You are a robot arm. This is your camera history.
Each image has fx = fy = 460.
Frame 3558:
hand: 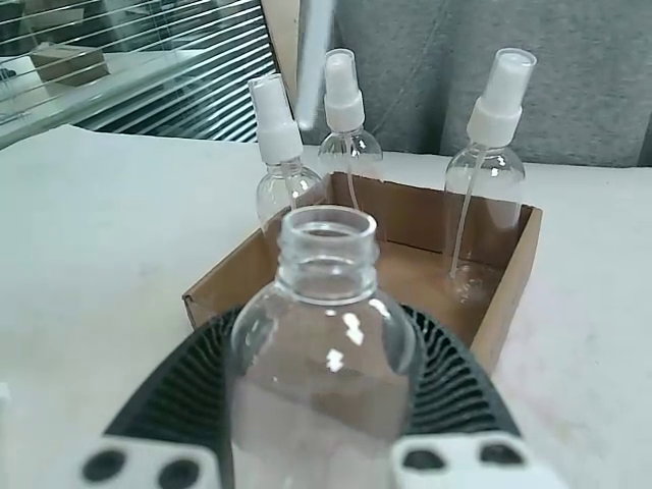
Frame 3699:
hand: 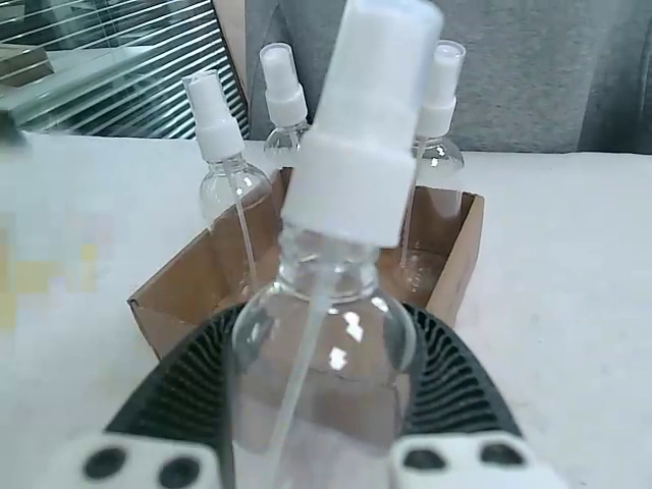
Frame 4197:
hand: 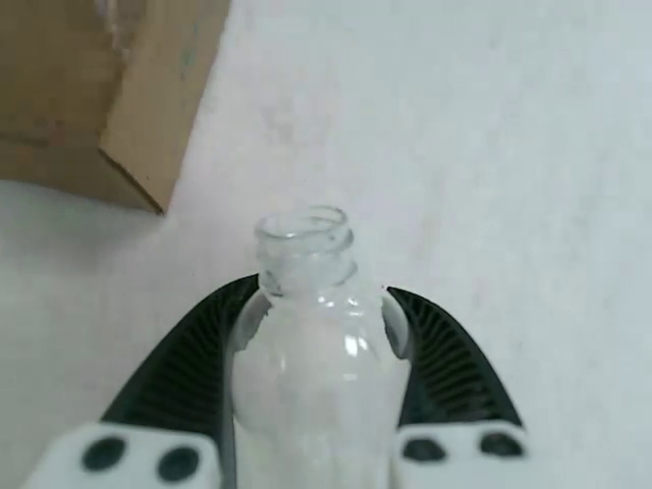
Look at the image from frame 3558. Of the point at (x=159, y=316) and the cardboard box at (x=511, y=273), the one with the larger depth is the point at (x=159, y=316).
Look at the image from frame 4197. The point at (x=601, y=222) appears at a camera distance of 20.4 cm.
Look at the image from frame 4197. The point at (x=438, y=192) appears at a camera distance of 20.3 cm.
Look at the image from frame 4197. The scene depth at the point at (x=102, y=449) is 7.5 cm.
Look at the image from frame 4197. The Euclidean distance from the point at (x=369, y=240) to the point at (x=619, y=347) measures 11.1 cm.
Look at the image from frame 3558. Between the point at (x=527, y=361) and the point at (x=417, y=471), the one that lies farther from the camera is the point at (x=527, y=361).
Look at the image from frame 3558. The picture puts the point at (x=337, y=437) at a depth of 10.3 cm.
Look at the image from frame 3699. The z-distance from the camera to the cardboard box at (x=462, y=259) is 25.5 cm.
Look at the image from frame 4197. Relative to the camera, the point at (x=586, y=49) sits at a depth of 23.6 cm.
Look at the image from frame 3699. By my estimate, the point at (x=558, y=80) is 39.4 cm from the camera.
